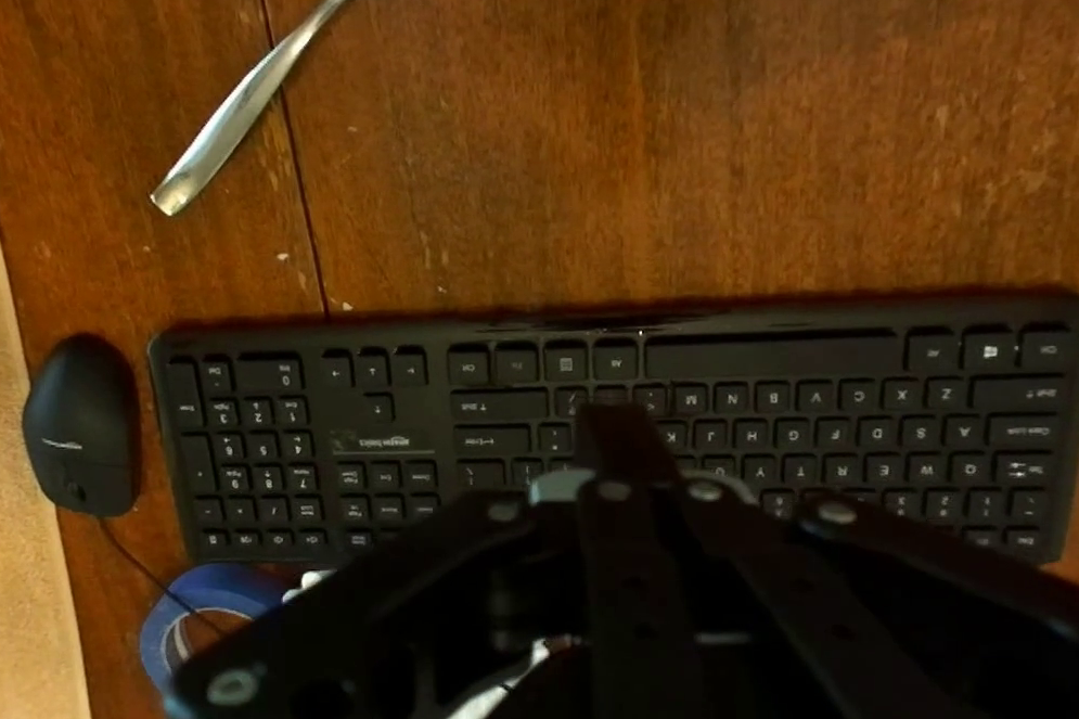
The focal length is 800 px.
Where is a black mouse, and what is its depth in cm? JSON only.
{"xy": [82, 423], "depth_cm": 42.0}
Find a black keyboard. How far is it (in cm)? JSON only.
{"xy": [403, 441], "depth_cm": 41.3}
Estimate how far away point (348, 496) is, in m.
0.43
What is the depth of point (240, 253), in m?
0.40
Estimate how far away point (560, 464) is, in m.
0.41
